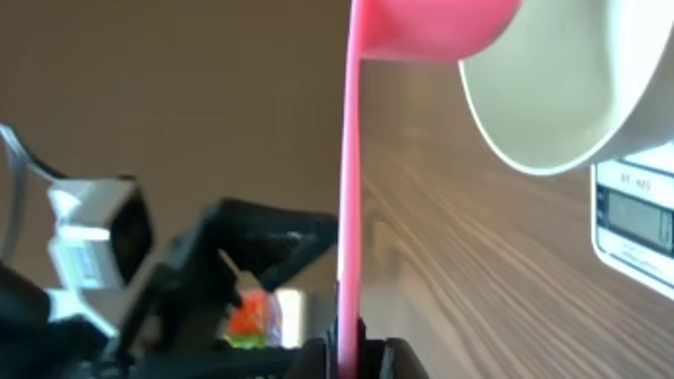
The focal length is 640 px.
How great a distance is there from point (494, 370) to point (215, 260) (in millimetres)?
266

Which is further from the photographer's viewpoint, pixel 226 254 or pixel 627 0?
pixel 226 254

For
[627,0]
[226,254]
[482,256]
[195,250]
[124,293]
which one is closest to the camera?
[627,0]

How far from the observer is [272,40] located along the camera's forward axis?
1.007 metres

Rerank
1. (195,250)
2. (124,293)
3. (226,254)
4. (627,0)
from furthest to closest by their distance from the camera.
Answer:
1. (226,254)
2. (195,250)
3. (124,293)
4. (627,0)

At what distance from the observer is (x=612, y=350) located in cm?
36.9

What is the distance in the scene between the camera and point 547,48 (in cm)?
31.5

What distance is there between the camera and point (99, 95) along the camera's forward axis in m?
0.992

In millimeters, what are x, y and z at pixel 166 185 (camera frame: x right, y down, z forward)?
(-275, -8, 1042)

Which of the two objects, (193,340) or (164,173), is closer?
(193,340)

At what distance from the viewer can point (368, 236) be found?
0.922 metres

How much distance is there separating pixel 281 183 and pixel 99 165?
0.952 feet

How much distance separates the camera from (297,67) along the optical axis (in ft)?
3.365

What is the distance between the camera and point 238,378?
0.288m

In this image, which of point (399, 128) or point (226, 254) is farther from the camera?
point (399, 128)

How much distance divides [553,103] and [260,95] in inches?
30.30

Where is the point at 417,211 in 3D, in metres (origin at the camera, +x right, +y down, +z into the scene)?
(0.090, 0.023, 0.710)

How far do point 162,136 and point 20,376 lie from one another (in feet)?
2.285

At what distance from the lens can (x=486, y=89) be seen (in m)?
0.310

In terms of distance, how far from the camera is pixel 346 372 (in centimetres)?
8.4

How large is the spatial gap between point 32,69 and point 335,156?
48.9 centimetres

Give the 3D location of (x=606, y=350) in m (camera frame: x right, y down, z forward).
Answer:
(0.157, 0.093, 0.374)

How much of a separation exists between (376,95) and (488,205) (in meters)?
0.386
